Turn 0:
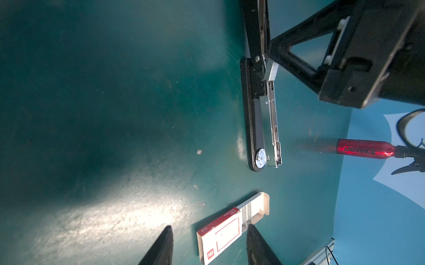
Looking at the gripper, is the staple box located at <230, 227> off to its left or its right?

I'm going with right.

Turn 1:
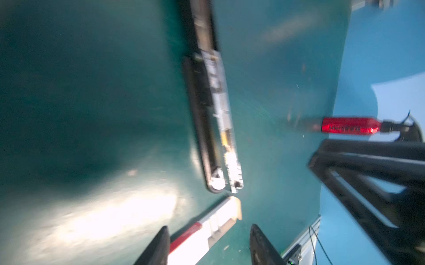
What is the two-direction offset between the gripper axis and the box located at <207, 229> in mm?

Jog 2 mm to the left and 93 mm down.

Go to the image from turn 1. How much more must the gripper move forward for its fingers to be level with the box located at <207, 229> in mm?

About 63 mm along the axis.

